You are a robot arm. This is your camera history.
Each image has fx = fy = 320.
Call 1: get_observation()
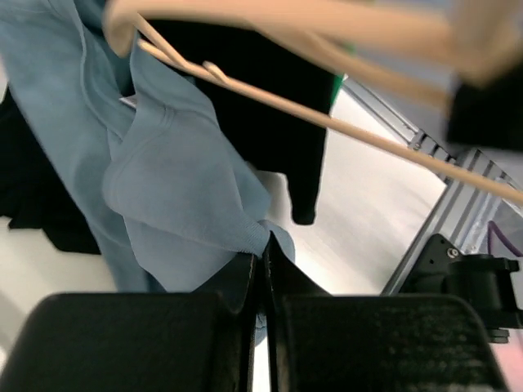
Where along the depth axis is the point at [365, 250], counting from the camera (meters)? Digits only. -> 0.456
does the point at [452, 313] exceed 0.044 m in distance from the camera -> No
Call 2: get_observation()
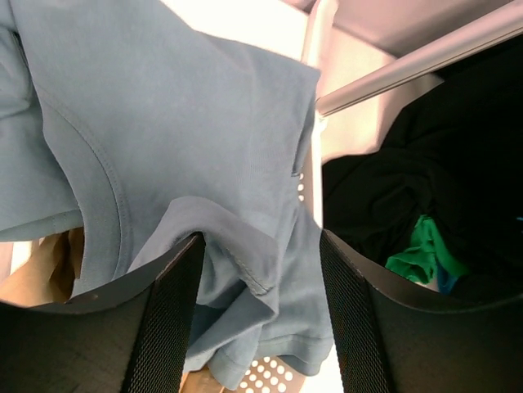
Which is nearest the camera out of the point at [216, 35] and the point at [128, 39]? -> point at [128, 39]
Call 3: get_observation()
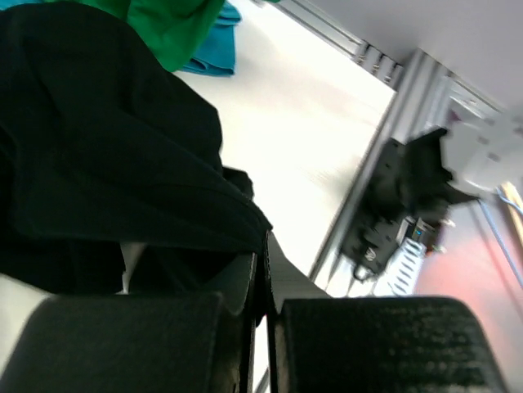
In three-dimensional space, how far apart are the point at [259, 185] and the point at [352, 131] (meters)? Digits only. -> 0.174
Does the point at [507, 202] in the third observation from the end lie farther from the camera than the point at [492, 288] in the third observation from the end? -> Yes
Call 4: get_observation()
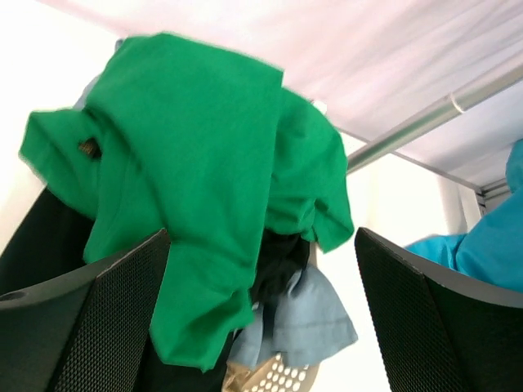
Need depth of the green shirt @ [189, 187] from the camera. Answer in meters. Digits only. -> 0.212
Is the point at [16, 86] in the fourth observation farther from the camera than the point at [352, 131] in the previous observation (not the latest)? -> No
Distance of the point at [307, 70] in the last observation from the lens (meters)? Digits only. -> 0.510
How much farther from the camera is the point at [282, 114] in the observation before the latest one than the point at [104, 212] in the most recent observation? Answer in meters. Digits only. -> 0.240
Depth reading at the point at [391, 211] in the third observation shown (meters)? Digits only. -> 0.407
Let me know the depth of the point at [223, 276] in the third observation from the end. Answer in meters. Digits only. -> 0.191
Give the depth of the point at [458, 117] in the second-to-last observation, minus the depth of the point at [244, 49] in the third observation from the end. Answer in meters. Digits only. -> 0.272
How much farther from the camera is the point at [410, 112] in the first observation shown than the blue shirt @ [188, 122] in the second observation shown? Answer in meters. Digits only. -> 0.357
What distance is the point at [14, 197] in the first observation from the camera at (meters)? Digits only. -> 0.334
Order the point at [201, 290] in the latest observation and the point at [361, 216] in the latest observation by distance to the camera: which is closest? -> point at [201, 290] in the latest observation
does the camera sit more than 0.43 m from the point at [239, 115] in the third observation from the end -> No
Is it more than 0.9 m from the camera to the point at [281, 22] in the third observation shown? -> No
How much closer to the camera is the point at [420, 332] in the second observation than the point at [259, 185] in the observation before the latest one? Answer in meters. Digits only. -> 0.357
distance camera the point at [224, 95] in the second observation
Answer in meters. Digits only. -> 0.245
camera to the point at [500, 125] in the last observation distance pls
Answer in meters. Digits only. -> 0.612
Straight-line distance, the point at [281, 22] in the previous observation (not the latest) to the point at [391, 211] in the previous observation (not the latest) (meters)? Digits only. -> 0.338
